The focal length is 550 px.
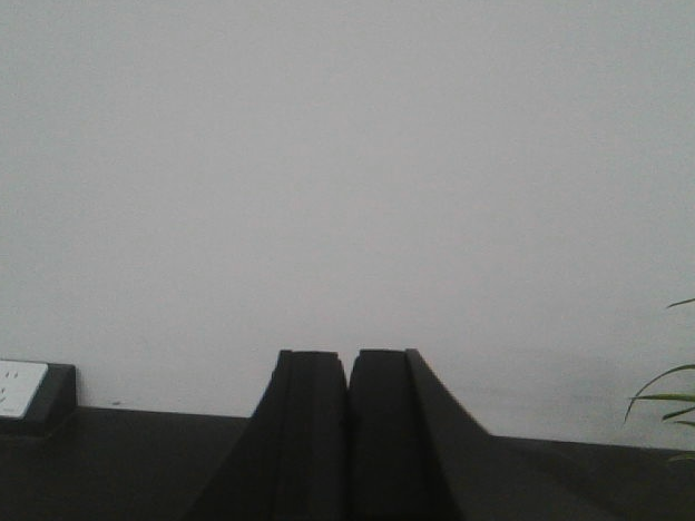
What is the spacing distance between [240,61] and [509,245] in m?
0.457

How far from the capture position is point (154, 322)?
2.719ft

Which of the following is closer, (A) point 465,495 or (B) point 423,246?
(A) point 465,495

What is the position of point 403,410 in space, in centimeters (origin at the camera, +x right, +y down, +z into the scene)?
(1.0, 2.7, 10.1)

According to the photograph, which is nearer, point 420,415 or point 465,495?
point 465,495

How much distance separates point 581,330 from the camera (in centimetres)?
83.9

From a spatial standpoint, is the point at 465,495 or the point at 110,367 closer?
the point at 465,495

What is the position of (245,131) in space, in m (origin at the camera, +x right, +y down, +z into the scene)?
(-0.141, -0.179, 0.762)

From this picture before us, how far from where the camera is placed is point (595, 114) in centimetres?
75.4

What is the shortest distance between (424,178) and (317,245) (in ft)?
0.593

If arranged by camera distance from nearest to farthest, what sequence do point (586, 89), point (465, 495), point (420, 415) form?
point (465, 495), point (420, 415), point (586, 89)

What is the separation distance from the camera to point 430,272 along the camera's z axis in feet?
2.661

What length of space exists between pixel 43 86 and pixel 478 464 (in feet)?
2.724

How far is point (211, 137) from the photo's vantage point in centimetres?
76.4

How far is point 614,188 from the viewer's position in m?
0.778

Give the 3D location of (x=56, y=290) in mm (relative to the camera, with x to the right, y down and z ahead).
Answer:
(-425, 43, 812)

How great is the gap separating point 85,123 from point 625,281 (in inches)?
31.46

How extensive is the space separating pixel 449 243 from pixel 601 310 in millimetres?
253

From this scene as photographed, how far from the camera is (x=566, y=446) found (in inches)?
34.17

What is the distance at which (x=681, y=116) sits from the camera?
75.2cm

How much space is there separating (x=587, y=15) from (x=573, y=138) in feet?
0.522

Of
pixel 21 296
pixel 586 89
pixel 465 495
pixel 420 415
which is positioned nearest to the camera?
pixel 465 495

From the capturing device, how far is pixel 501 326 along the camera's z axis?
836 mm
